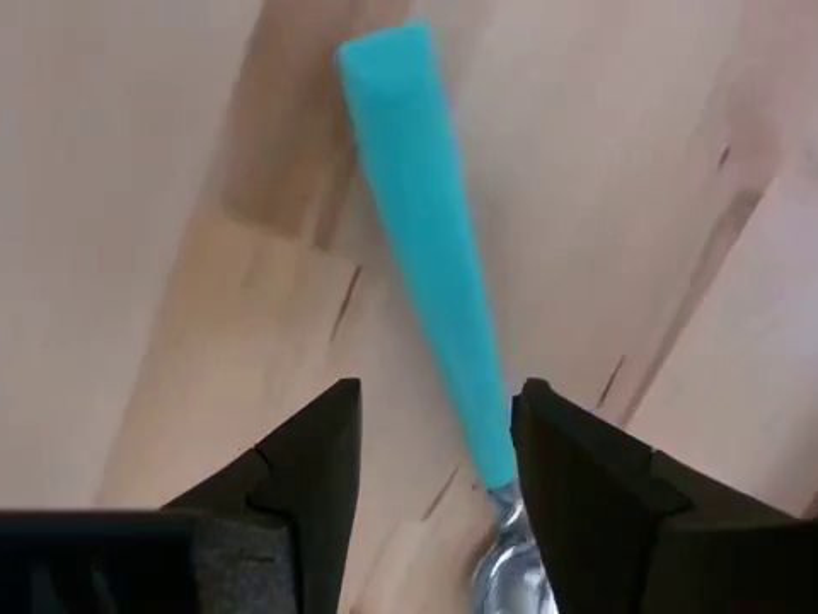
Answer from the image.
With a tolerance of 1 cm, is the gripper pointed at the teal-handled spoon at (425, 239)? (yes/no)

no

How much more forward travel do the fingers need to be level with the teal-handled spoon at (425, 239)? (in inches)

1 in

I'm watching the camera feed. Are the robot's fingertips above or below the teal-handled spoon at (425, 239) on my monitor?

below

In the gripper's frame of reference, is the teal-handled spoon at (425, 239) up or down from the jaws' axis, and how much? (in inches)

1 in up

